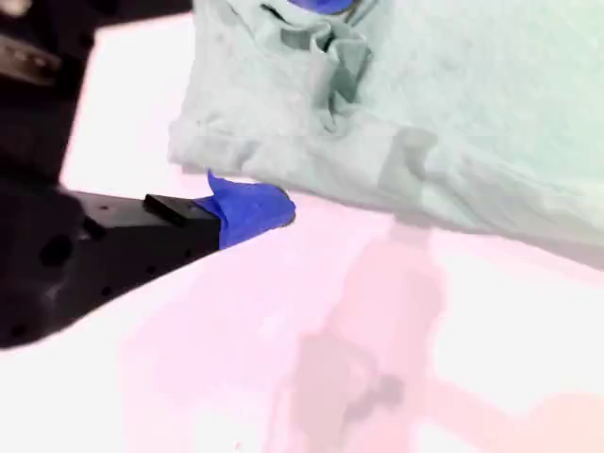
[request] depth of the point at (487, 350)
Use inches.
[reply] About 5.0 inches.
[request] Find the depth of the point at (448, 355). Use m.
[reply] It's roughly 0.135 meters from the lens.
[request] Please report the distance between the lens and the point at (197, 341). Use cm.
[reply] Close to 19.6 centimeters.
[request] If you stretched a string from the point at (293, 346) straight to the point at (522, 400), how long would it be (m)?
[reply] Roughly 0.091 meters in a straight line.
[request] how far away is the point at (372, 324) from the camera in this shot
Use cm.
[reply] 15.2 centimeters or so.
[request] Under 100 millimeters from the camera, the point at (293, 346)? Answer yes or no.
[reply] no
